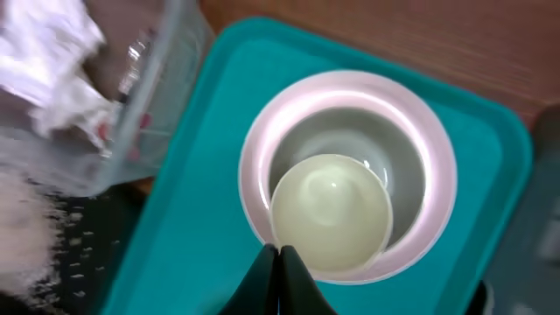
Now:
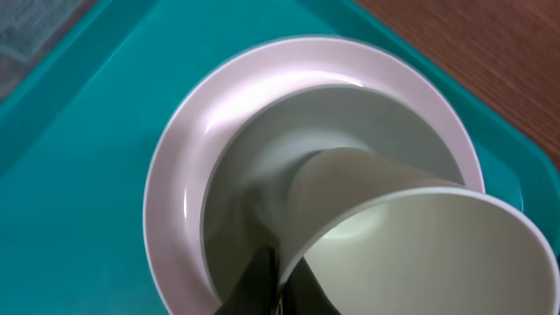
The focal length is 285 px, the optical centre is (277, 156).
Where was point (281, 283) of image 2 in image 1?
on the gripper
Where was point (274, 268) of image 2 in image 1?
on the gripper
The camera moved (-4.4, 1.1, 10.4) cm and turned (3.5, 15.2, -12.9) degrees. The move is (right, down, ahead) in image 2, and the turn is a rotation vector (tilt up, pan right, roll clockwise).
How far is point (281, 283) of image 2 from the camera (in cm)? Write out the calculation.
Match in image 1: it moves with the camera, so can't triangulate
Estimated depth ≈ 7.0 cm
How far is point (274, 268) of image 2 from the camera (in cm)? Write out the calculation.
Match in image 1: it moves with the camera, so can't triangulate
Estimated depth ≈ 7.9 cm
